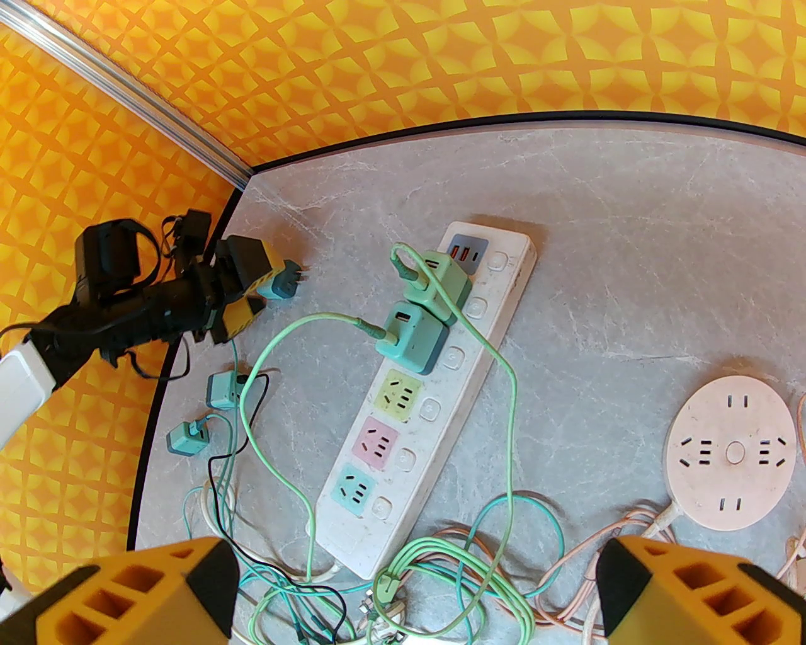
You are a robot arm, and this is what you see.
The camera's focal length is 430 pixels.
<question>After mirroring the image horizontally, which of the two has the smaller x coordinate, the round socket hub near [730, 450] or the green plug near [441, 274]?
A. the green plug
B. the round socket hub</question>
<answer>B</answer>
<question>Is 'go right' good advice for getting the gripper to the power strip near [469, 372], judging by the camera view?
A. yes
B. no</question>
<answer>A</answer>
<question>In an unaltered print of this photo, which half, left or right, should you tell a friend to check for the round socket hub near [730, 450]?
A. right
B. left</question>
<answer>A</answer>
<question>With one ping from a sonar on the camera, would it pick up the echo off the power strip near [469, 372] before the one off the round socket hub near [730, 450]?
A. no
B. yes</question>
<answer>A</answer>
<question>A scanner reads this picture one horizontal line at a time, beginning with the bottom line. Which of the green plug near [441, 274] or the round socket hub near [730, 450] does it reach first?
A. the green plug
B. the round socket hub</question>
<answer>B</answer>
